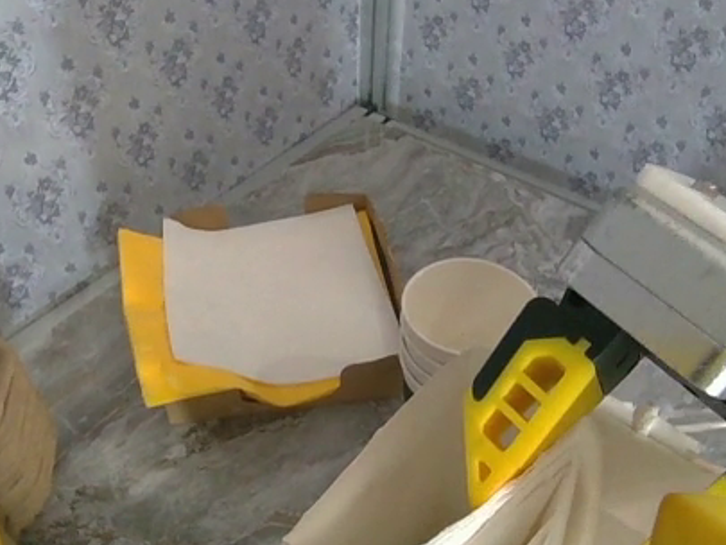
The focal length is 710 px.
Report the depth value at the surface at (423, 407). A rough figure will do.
27 cm
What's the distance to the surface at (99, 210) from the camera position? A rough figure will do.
68 cm
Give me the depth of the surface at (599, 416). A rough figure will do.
27 cm
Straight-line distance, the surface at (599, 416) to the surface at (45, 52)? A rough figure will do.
51 cm
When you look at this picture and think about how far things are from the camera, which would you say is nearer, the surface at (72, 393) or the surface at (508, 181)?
The surface at (72, 393)
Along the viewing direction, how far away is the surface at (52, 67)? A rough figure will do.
57 cm
